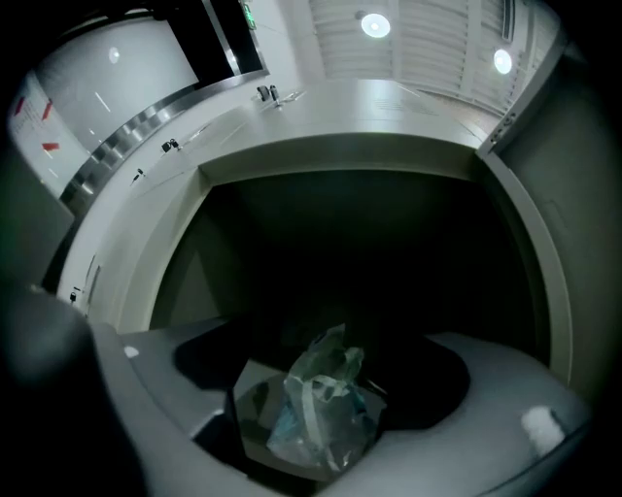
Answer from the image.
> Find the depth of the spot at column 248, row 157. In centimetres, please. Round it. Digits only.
10
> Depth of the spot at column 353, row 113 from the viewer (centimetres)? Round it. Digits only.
10
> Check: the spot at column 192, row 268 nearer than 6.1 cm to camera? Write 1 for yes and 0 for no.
0
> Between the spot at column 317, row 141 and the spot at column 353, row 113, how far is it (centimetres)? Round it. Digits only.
5
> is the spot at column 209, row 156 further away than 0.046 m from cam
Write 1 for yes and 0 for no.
1
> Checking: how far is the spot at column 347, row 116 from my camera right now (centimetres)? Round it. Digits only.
9
